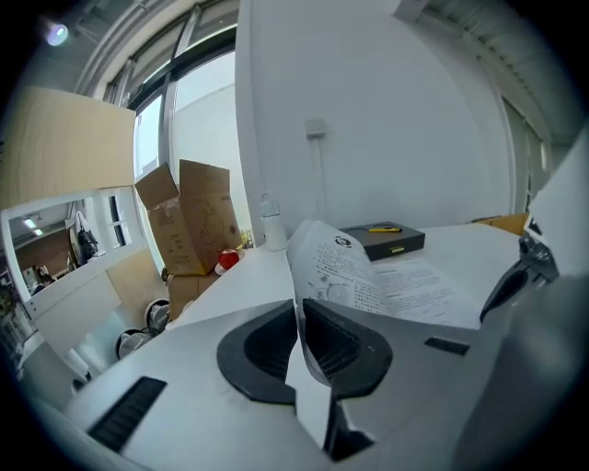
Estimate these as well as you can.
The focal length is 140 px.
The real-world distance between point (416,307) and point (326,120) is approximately 28.9 inches.
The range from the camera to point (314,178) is 24.0 inches.
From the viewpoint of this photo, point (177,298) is 18.0 inches away.
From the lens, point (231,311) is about 8.9 inches away.
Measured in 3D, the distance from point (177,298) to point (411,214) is 46.7 inches.
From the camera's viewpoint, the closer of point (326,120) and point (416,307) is point (416,307).
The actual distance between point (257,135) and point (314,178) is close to 13.7 inches.
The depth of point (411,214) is 23.4 inches.
